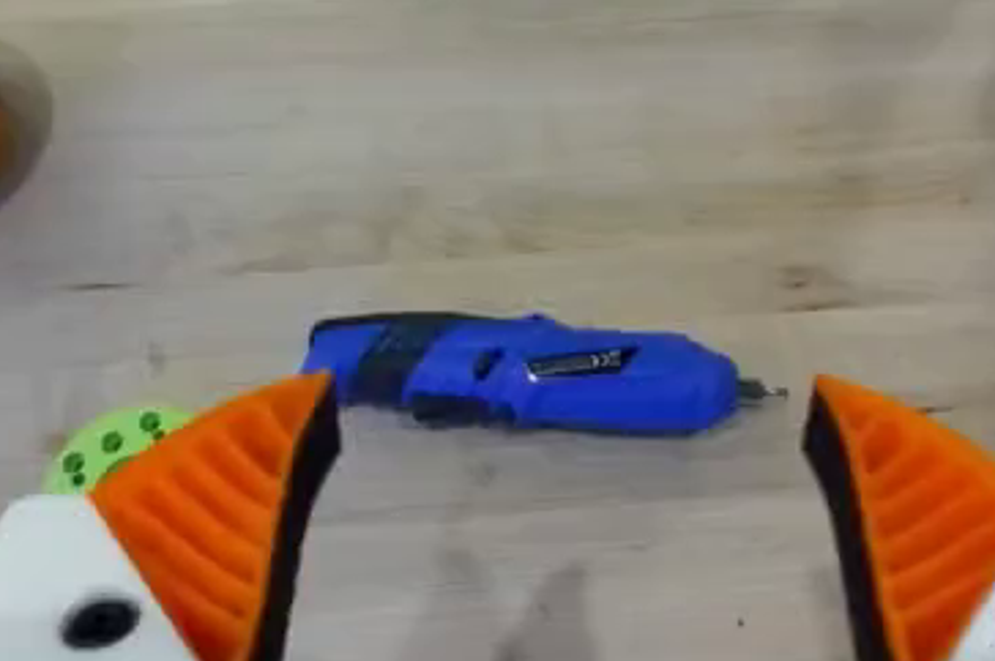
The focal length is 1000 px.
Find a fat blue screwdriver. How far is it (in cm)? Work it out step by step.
Position in the image: (452, 367)
Endpoints: (304, 361), (760, 383)
Size in the image = sqrt((760 - 304)^2 + (383 - 361)^2) = 457 px
Real size ≈ 21.9 cm
Distance from the camera = focal length * real size / size in the image = 1000 * 21.9 / 457 = 47.9 cm
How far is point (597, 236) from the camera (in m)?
0.534
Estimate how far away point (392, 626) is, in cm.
45.9
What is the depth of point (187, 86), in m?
0.578
